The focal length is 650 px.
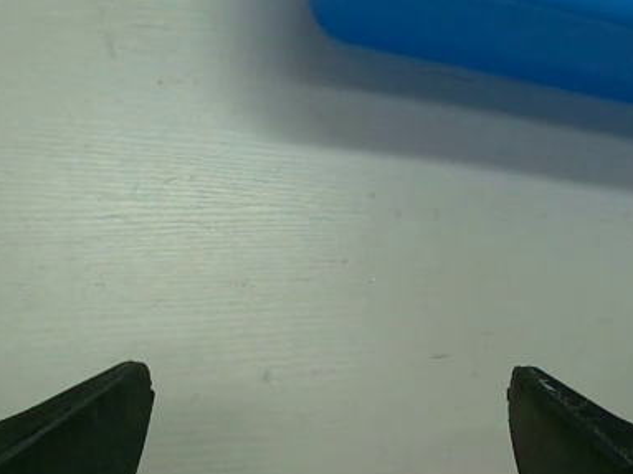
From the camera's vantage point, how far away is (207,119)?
0.367 meters

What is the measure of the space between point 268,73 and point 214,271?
11.9 centimetres

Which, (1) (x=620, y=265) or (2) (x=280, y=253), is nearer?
(2) (x=280, y=253)

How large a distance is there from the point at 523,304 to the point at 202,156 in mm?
210

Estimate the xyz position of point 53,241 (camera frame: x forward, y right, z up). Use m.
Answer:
(0.333, -0.131, -0.003)

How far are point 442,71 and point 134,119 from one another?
0.187 metres

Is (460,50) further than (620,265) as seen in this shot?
No

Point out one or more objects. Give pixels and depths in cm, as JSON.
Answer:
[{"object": "bin", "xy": [577, 20], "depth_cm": 32.1}]

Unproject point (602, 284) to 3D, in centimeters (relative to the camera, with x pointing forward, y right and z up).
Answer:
(41.1, 18.6, -3.1)

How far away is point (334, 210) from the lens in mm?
375

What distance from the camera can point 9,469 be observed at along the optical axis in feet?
0.297

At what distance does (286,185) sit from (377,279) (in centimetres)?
7.4

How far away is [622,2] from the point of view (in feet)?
0.977

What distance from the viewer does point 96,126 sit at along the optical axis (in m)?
0.350

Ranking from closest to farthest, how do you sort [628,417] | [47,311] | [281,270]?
[47,311] < [281,270] < [628,417]

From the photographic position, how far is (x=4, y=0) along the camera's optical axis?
1.156 feet

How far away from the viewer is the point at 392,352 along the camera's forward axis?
366 millimetres

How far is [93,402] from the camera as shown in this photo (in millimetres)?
119
